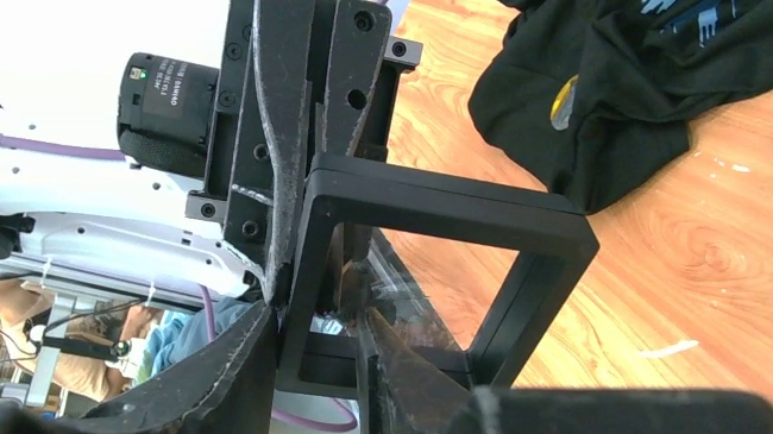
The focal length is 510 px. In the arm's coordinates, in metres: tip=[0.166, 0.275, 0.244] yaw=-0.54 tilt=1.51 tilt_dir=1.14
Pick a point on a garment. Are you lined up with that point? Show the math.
Garment: pixel (651, 44)
Going straight down, the gripper lands at: (726, 418)
Error right in the picture ~ 0.052 m (measured parallel to the ground, though from here the point appears left of the landing spot)
Error up in the picture ~ 0.212 m
Picture right, in the arm's axes = (cos(yaw), sin(yaw)) = (cos(-0.54), sin(-0.54)) = (0.858, -0.514)
Picture up, in the arm's axes = (-sin(yaw), cos(yaw)) = (0.514, 0.858)
Move = error right * picture right + error up * picture up = 0.052 * (0.858, -0.514) + 0.212 * (0.514, 0.858) = (0.154, 0.155) m
Goal = tip + move = (0.166, 0.275) + (0.154, 0.155) = (0.320, 0.430) m
Distance to move = sqrt(0.154**2 + 0.155**2) = 0.218 m
Lined up (within 0.02 m)? 0.218 >= 0.02, so no
